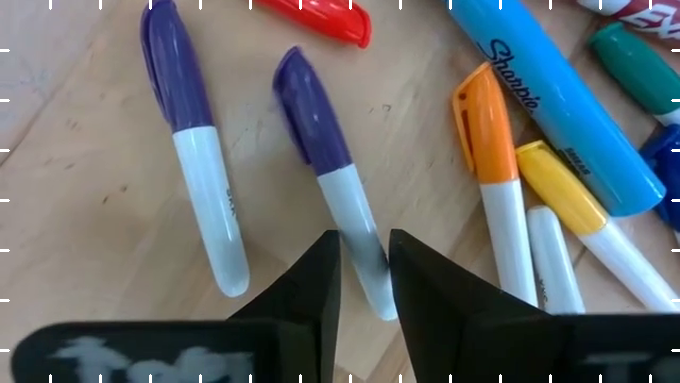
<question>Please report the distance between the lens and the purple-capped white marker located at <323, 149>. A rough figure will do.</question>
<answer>approximately 0.10 m</answer>
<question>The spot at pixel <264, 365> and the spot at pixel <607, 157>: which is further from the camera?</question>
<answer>the spot at pixel <607, 157></answer>
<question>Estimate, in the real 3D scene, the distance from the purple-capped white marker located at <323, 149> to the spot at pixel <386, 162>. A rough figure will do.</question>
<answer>approximately 0.02 m</answer>
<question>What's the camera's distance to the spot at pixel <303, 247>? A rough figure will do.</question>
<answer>approximately 0.11 m</answer>
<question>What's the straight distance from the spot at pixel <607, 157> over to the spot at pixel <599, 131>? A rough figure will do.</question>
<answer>approximately 0.01 m</answer>
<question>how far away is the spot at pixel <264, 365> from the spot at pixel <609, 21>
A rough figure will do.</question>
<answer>approximately 0.16 m</answer>
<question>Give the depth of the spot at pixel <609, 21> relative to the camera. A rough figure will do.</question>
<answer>approximately 0.12 m</answer>
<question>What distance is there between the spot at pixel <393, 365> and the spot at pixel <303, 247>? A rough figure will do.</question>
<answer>approximately 0.05 m</answer>
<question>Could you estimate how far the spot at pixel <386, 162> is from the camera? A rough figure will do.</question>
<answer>approximately 0.11 m</answer>
